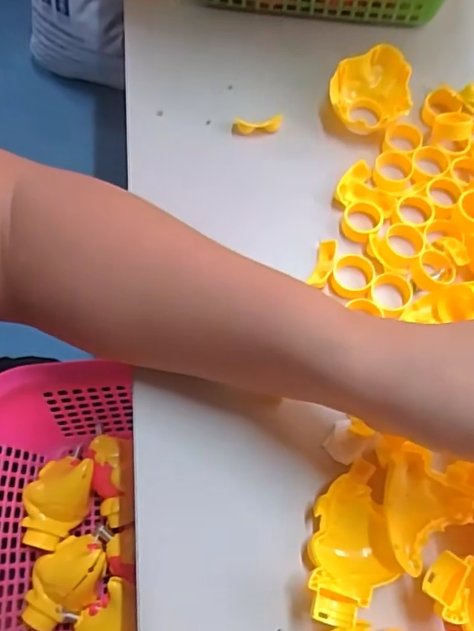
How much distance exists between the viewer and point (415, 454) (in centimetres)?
26.5

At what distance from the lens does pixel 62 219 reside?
0.892 feet

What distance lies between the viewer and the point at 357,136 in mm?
375

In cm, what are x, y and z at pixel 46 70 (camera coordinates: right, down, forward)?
(-50.1, -63.8, 147.3)

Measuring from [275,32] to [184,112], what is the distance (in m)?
0.110

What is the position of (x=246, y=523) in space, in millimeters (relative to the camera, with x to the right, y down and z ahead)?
(6, 112, 264)

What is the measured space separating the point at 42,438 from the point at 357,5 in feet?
1.325

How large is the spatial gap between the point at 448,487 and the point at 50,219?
248 millimetres

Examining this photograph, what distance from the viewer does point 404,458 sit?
266 mm

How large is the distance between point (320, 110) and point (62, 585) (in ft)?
1.238

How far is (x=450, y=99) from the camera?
0.379 m

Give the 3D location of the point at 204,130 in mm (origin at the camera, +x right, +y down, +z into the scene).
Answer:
(-22, -128, 384)

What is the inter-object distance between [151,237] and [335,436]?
0.143 metres

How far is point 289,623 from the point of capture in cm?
23.7

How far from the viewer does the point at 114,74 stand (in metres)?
1.345

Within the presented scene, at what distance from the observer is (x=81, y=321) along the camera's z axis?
0.267 m

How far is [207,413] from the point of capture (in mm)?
289
